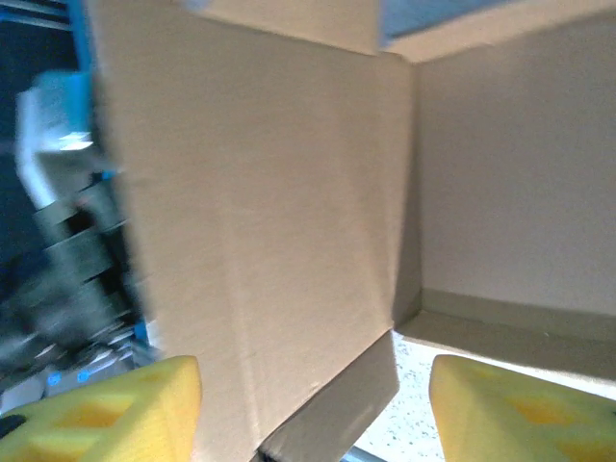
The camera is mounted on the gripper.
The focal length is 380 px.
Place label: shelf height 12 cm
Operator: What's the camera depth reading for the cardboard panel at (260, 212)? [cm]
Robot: As far as I can tell, the cardboard panel at (260, 212) is 16 cm from the camera.
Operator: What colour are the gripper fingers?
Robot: Yellow
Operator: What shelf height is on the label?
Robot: 12 cm
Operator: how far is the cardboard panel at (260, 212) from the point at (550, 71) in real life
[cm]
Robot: Measured in 3D, the distance from the point at (550, 71) to the cardboard panel at (260, 212) is 19 cm.
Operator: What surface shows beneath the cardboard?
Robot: A pale, speckled surface shows beneath the cardboard.
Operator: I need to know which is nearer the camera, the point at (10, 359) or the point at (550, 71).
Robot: Of the point at (10, 359) and the point at (550, 71), the one in front from the camera's view is the point at (10, 359).
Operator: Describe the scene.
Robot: Brown cardboard panels fill most of the view, with a pale speckled surface showing below them. Two yellow gripper fingers reach in from the bottom corners. On the left, the background is dark and blurry, with some grey and blue shapes.
